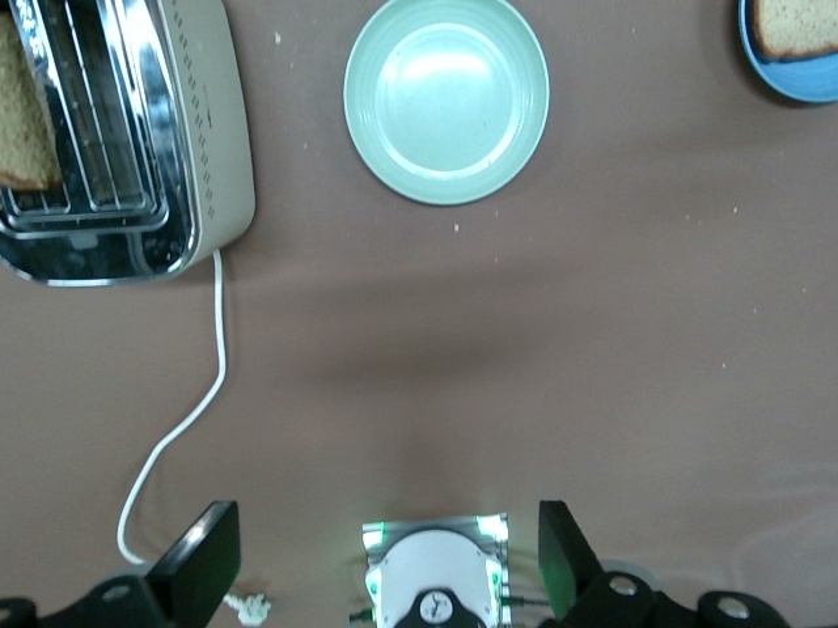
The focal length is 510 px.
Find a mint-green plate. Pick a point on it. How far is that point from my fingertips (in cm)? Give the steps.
Where the fingertips would meet: at (391, 511), depth ≈ 16.4 cm
Mint-green plate: at (447, 88), depth ≈ 50.0 cm
Ahead = object depth - fingertip depth = 50.0 - 16.4 = 33.6 cm
Right of the fingertips ≈ 3.4 cm
Down from the fingertips ≈ -29.1 cm
Straight-line distance = √(ahead² + right² + down²) = √(33.6² + 3.4² + (-29.1)²) = 44.6 cm
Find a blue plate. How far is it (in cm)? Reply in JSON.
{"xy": [809, 79], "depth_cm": 50.8}
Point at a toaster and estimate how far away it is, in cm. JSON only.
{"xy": [138, 81], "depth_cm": 32.8}
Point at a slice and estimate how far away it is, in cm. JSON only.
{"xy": [30, 169], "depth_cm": 33.8}
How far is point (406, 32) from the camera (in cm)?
47.8
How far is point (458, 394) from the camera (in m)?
0.62
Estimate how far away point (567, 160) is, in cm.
53.6
